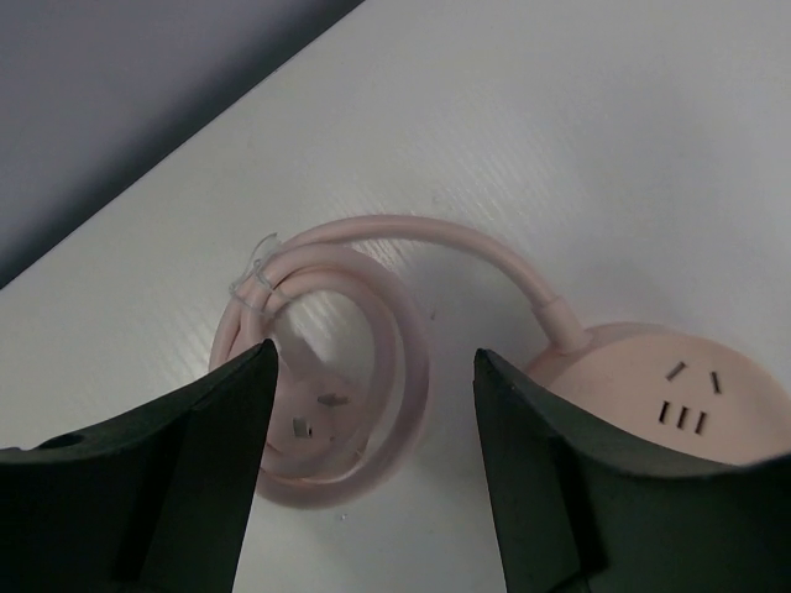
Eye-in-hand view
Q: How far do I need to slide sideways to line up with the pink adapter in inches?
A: 4.1 inches right or so.
